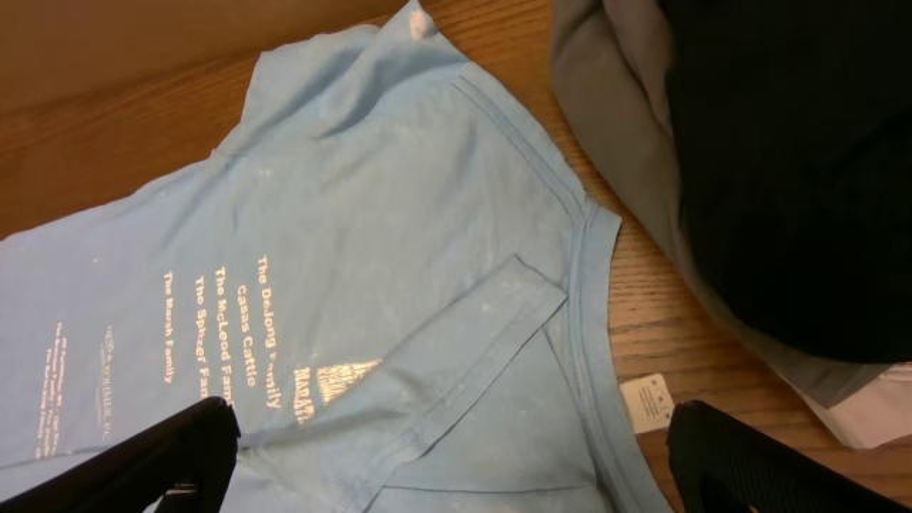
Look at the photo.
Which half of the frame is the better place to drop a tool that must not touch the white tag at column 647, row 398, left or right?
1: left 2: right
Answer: 1
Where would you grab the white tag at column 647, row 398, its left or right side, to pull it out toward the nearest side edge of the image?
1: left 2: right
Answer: 2
